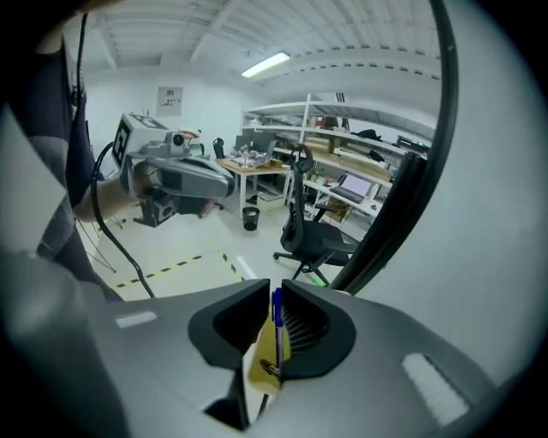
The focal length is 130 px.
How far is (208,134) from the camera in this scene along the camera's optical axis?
7.664 ft

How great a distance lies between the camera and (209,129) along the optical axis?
229.0 cm

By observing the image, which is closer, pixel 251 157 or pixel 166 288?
pixel 166 288

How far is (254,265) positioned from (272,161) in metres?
1.484

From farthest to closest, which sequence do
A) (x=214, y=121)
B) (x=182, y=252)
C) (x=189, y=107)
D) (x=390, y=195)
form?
(x=214, y=121) → (x=189, y=107) → (x=182, y=252) → (x=390, y=195)

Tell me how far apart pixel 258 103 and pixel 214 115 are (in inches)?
49.78

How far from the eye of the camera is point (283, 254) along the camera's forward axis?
1.306 meters

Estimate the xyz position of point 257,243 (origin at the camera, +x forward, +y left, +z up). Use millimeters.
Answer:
(1531, 234, -327)

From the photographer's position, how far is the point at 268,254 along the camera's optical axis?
141.0 centimetres

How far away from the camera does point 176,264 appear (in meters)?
1.064

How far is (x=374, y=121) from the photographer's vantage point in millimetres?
1397

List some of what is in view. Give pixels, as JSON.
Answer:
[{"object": "blue marker", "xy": [279, 329]}, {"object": "yellow tray", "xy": [257, 366]}]

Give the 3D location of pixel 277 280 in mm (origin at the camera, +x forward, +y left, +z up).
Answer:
(1156, -10, -607)

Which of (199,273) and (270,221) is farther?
(270,221)

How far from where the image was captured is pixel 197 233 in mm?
1503

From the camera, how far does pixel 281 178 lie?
2.535 m

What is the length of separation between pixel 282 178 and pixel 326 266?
1800mm

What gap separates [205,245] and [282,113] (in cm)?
301.7
